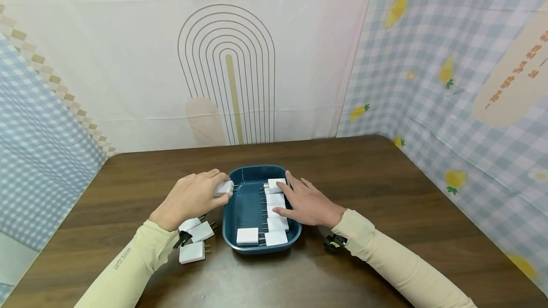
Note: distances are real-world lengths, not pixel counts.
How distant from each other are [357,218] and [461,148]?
0.349m

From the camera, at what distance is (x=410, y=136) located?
663 millimetres

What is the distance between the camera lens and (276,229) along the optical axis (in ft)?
1.517

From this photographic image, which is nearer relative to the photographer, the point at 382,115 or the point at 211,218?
the point at 211,218

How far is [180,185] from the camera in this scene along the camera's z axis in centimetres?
38.8

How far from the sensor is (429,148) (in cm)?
59.4

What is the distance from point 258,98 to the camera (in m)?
0.624

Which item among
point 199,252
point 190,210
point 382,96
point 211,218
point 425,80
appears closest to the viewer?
point 190,210

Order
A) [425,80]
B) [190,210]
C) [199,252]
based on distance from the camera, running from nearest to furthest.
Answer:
[190,210]
[199,252]
[425,80]

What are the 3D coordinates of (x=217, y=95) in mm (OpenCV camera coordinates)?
(-159, -189, 591)

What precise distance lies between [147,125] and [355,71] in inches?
25.83

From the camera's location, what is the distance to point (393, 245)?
1.187ft

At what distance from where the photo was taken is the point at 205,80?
55.4cm

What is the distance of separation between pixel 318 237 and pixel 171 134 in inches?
22.15

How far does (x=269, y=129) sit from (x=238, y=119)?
0.118 meters

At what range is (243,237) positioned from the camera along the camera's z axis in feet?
1.467

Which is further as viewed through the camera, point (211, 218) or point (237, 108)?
point (237, 108)

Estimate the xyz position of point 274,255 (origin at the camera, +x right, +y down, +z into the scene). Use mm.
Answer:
(4, 242, 442)

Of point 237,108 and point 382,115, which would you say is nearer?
point 237,108

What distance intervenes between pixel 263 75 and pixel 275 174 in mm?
318

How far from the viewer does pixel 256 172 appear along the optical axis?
0.638m

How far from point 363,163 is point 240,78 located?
0.482 m

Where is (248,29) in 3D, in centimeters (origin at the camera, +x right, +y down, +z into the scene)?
(-5.7, -32.7, 48.5)
